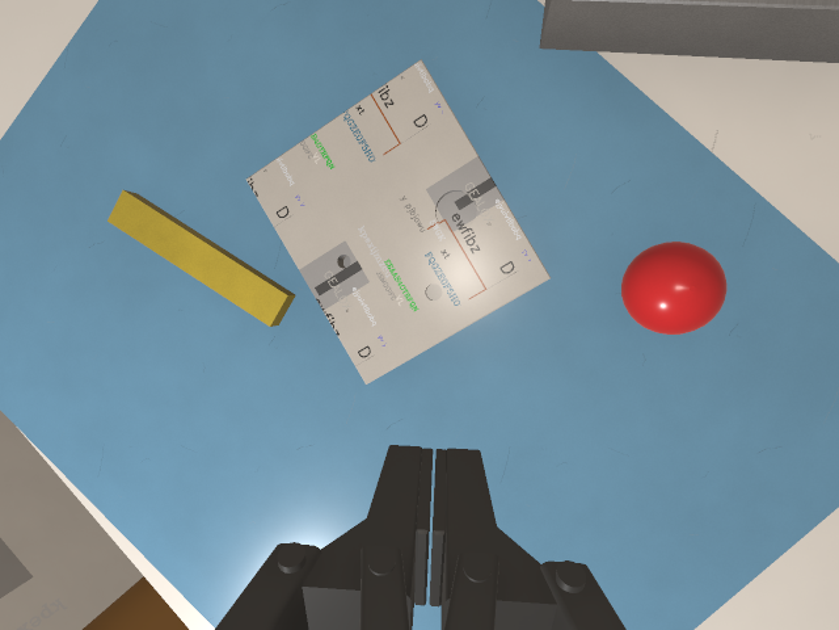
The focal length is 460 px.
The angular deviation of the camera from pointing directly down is 8 degrees.
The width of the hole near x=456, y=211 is 1.9 cm.
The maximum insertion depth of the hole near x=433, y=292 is 0.3 cm.
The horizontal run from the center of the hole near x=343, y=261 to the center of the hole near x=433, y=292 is 4.5 cm.
